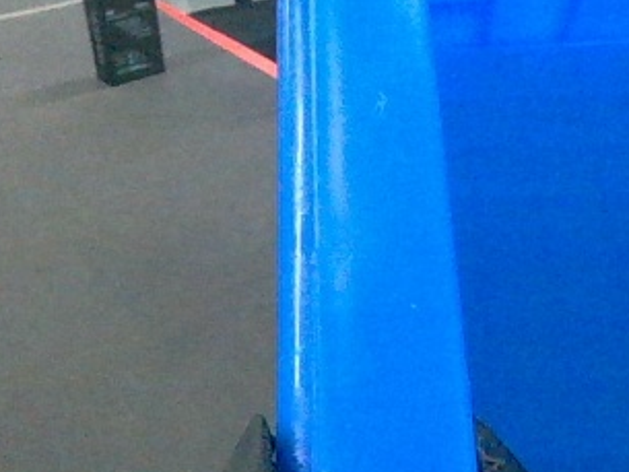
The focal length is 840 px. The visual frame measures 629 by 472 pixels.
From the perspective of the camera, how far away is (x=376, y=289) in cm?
8.4

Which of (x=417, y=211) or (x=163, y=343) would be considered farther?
(x=163, y=343)

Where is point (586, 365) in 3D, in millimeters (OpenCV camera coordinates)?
(81, 39, 251)

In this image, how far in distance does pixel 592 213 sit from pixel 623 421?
7.0cm

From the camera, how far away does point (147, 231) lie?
723 mm

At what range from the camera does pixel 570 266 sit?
0.268m

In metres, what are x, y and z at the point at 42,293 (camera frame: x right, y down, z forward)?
(-0.207, 0.044, 0.630)

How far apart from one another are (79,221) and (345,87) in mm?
681

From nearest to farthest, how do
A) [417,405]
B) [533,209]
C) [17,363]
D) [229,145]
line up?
[417,405] < [533,209] < [17,363] < [229,145]

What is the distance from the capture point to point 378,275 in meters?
0.085

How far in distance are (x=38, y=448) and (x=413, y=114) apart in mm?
445

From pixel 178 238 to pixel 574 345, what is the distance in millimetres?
496

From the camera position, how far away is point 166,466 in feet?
1.531

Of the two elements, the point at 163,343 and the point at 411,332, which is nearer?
the point at 411,332

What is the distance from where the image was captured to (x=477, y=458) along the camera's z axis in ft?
0.266

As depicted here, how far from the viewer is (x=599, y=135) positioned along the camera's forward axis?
28.9 centimetres

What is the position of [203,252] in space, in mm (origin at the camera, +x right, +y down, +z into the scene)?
(-92, 14, 688)

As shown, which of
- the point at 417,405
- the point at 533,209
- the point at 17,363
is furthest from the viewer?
the point at 17,363

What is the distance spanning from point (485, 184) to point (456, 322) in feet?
0.667

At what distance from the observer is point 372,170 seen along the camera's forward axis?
0.092 m

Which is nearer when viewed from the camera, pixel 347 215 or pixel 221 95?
pixel 347 215

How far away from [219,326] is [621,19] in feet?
1.237

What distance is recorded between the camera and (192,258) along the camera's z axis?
682 millimetres
